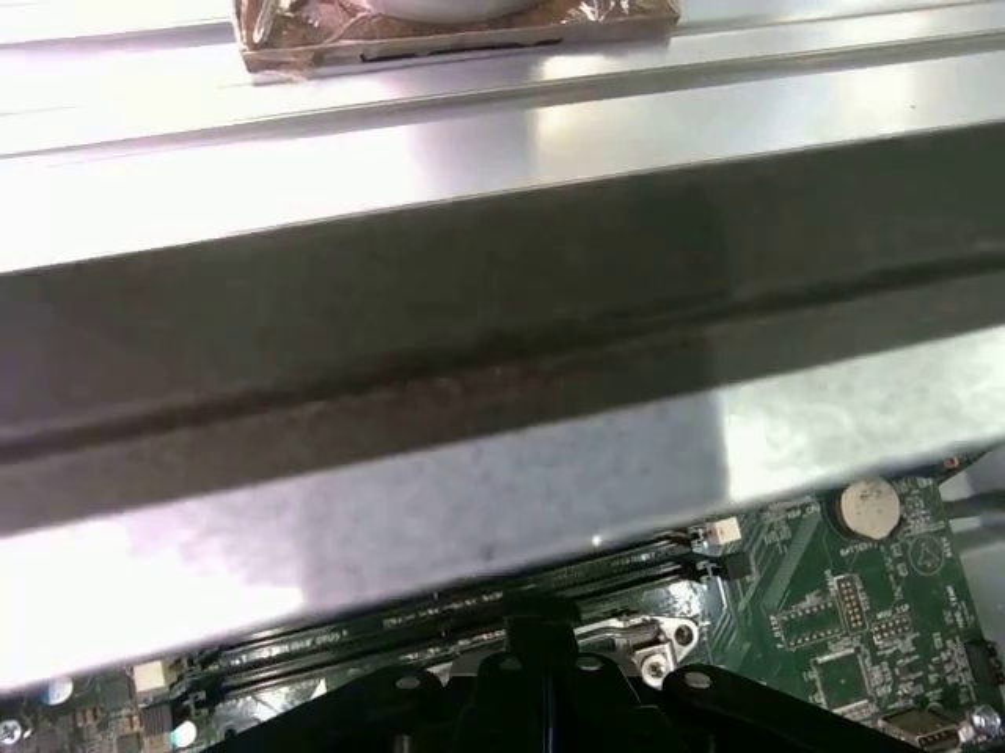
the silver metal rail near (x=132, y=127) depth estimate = 20.5 cm
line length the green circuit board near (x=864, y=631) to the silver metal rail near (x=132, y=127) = 28.6 cm
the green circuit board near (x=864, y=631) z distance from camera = 19.1 cm
